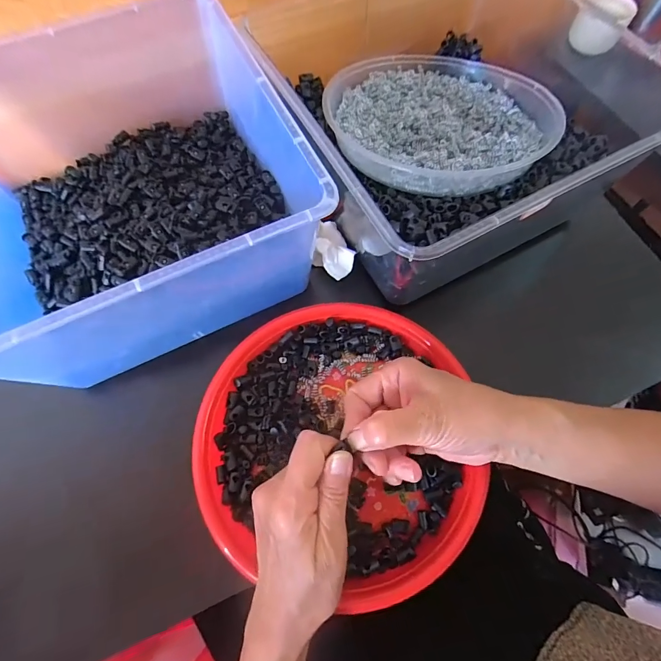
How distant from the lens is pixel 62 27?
0.351 m

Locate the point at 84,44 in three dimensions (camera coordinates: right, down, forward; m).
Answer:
(-0.233, -0.271, 0.366)

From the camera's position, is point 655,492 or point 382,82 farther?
point 382,82

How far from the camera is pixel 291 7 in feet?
1.503

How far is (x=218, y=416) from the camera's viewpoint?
34.0cm

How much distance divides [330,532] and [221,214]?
0.933 feet

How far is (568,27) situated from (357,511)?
27.31 inches

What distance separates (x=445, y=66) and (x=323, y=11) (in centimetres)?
16.2

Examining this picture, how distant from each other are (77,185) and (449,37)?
465 millimetres

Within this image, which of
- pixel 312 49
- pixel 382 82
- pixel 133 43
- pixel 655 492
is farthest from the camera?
pixel 312 49

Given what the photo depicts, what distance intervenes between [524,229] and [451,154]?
0.115m

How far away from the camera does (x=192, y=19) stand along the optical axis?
1.246 feet

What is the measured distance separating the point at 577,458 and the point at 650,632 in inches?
4.24

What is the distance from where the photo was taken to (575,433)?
0.248 meters

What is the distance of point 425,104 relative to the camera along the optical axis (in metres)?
0.414

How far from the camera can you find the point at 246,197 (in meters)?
0.376

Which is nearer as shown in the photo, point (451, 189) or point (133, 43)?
point (451, 189)

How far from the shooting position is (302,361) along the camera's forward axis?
14.29 inches

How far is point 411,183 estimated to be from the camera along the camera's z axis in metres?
0.349

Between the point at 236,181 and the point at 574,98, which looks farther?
the point at 574,98

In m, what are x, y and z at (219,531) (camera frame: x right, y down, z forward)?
(-0.085, 0.155, 0.297)

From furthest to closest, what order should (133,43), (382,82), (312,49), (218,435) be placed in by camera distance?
1. (312,49)
2. (382,82)
3. (133,43)
4. (218,435)

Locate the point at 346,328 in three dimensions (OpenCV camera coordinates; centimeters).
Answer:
(1.6, -0.2, 36.7)
